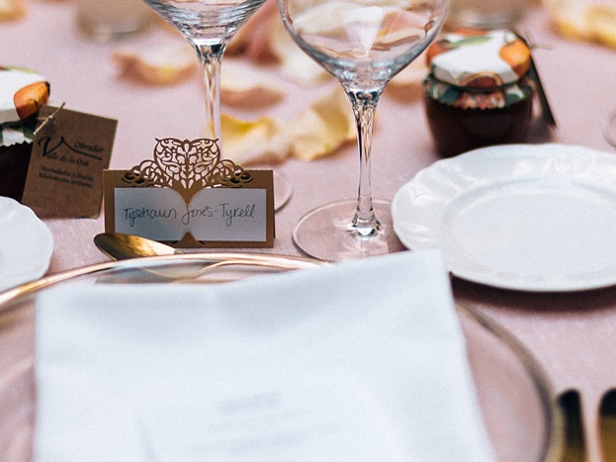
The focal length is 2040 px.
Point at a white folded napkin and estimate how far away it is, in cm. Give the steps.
Location: (264, 401)
Endpoints: (40, 401), (477, 401)
Size in pixels = 477 - 40 = 437 px
Actual size ≈ 19.5 cm
Depth = focal length * actual size / size in pixels = 2040 * 19.5 / 437 = 91.0 cm
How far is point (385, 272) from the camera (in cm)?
95.7
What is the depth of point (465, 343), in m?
0.949
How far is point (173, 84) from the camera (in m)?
1.299
